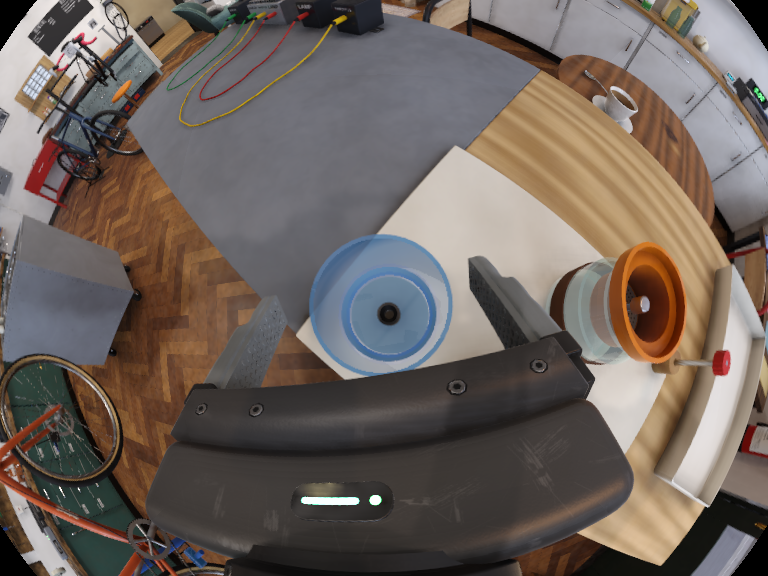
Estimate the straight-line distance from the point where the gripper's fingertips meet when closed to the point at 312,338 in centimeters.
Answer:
15.2

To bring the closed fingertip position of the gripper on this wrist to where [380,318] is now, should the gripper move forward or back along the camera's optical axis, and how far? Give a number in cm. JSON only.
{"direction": "forward", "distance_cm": 10.2}

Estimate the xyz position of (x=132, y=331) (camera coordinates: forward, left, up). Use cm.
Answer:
(128.1, 172.4, -29.8)

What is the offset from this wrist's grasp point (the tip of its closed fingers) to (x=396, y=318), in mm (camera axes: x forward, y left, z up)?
(101, -18, -27)

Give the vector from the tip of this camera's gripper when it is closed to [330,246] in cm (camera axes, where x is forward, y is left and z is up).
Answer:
(15.4, 5.5, 5.0)

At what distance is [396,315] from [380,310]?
0.016 meters

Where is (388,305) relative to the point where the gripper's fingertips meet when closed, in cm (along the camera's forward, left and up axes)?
(10.4, -1.1, -1.5)

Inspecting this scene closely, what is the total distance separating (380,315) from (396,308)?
0.054 ft

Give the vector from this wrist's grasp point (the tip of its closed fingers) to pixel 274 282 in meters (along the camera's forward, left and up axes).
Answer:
(0.153, 0.124, 0.009)

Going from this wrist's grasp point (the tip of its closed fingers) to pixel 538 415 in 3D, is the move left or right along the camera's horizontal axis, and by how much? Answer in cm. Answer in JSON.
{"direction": "right", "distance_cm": 3.8}

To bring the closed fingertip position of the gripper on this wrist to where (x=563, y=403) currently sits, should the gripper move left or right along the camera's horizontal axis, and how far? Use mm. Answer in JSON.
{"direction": "right", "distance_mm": 45}

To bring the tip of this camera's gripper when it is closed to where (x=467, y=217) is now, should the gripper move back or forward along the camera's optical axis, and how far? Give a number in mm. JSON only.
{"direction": "forward", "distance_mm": 133}

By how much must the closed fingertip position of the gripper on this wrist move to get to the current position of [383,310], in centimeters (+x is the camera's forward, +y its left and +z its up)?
(10.7, -0.6, -2.0)

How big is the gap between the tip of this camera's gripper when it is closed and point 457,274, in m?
0.149

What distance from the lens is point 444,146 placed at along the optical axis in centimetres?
31.8

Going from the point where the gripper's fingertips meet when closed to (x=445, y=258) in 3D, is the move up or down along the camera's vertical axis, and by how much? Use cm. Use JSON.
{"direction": "up", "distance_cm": 3.3}

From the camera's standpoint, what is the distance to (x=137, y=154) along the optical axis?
5.294 ft

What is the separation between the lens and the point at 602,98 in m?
0.433

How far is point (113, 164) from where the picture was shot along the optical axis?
170.3 cm

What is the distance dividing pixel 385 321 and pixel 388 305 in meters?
0.015
